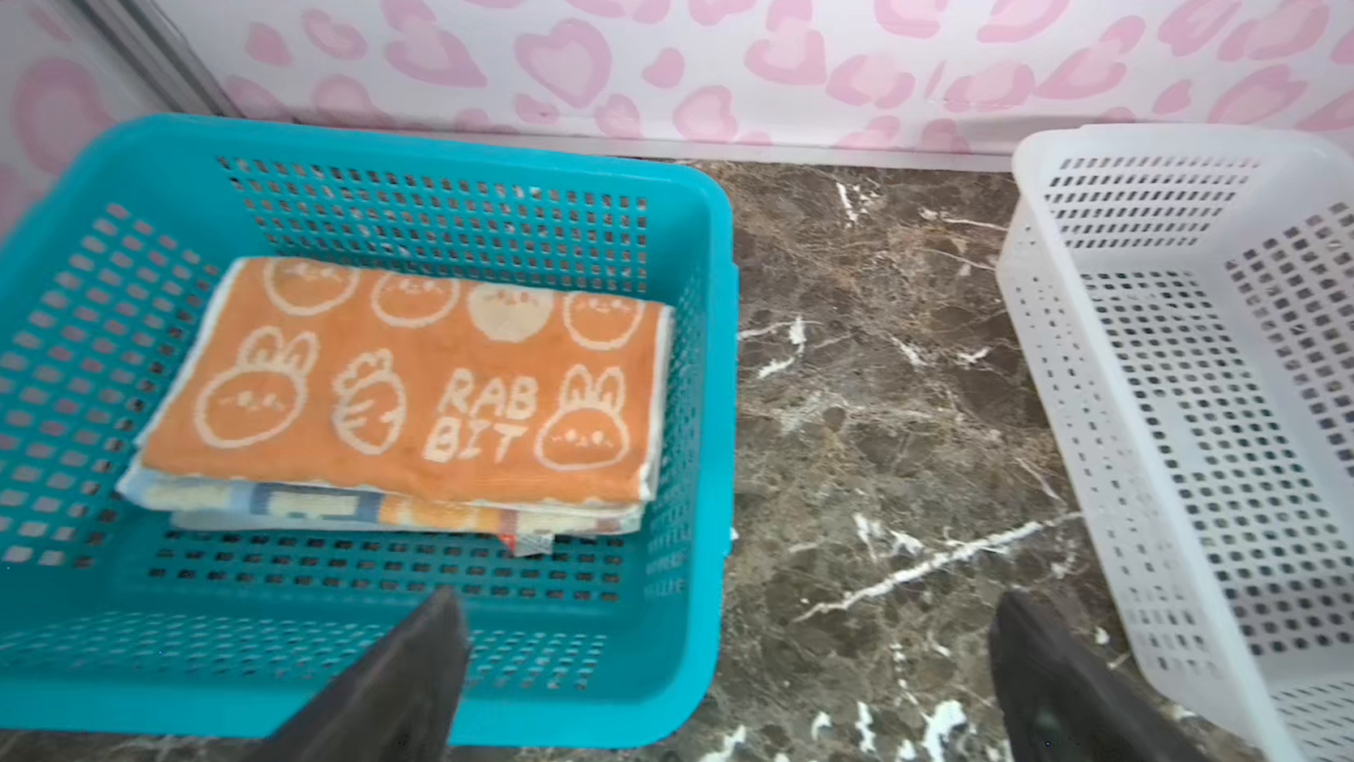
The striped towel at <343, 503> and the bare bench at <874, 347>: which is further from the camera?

I'd go with the bare bench.

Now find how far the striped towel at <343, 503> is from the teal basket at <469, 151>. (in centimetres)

Looks like 19.0 centimetres.

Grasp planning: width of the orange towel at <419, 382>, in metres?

I'd say 0.121 metres.

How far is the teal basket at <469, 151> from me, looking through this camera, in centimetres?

Estimated at 31.7 centimetres.

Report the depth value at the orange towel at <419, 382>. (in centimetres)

Depth: 30.8 centimetres.

